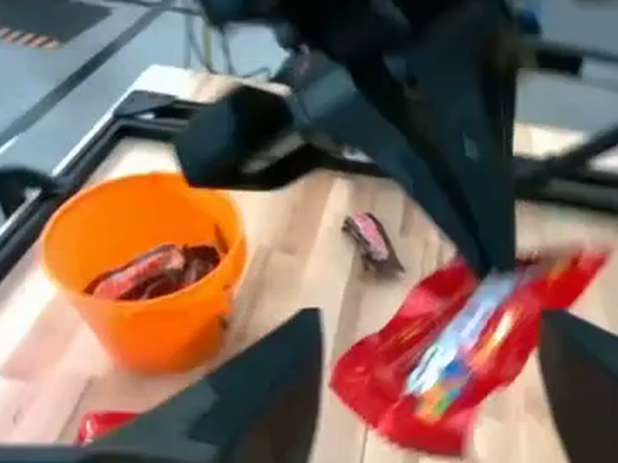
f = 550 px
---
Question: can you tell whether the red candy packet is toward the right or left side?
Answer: Right.

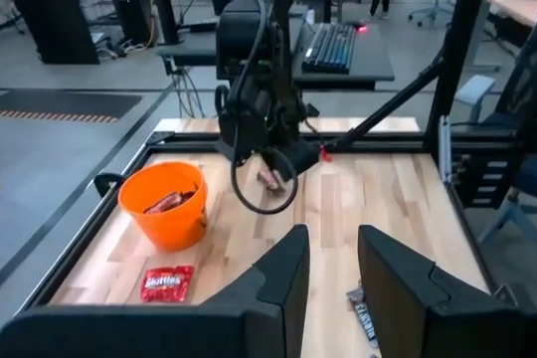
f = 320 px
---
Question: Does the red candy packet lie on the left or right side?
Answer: Left.

